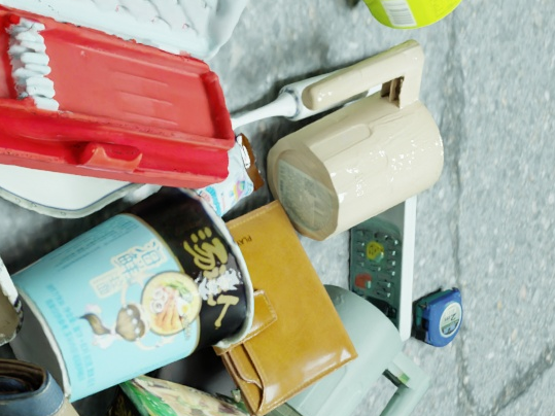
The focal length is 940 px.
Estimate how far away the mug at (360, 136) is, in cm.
67.8
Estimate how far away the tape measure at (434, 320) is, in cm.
91.2
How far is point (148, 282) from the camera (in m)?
0.501
